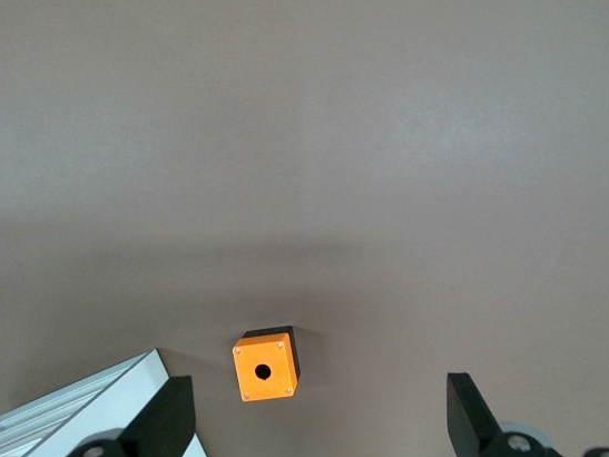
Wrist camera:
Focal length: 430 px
**how far away is the orange box @ 265,352 from the camera in this shot**
approximately 576 millimeters

**Does the orange box @ 265,352 sit on the left-hand side of the gripper in this picture? True or false?**
true

